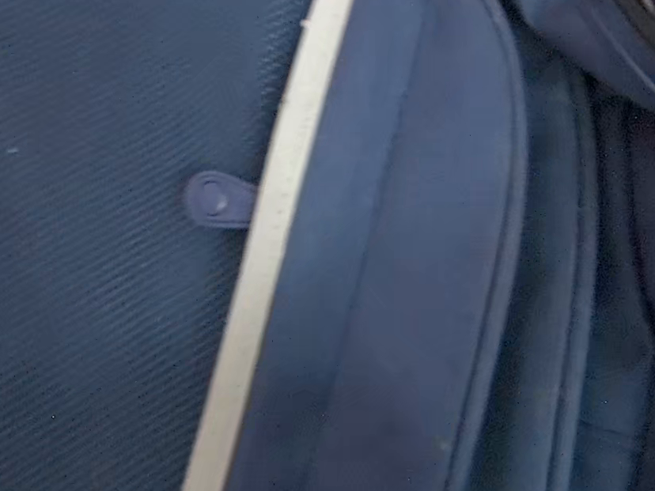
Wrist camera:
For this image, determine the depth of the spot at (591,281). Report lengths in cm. 13.0 centimetres
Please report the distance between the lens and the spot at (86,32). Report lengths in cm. 12.9 centimetres
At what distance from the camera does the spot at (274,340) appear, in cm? 12.0 centimetres
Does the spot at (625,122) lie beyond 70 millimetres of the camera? Yep
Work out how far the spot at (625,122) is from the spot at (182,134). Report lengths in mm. 109 millimetres
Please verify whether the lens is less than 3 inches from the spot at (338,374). Nope
